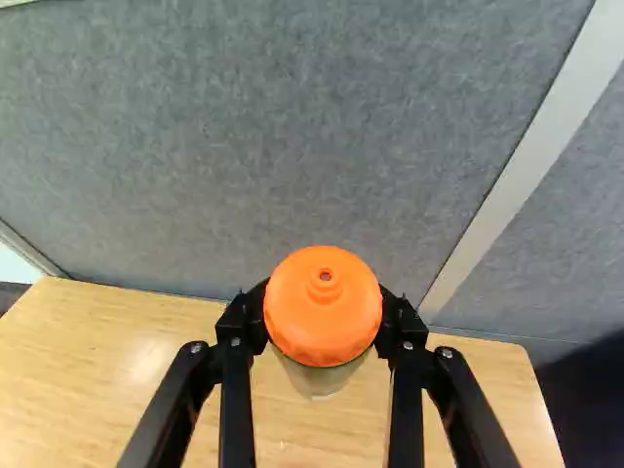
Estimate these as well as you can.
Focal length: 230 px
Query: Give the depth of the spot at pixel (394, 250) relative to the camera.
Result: 0.340 m from the camera.
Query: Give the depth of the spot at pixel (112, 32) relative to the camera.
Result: 0.190 m from the camera.
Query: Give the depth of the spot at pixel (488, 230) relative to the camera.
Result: 0.287 m from the camera.
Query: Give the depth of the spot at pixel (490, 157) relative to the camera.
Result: 0.224 m from the camera.
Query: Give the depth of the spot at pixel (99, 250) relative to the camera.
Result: 0.457 m from the camera.
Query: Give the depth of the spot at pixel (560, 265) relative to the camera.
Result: 0.313 m from the camera.
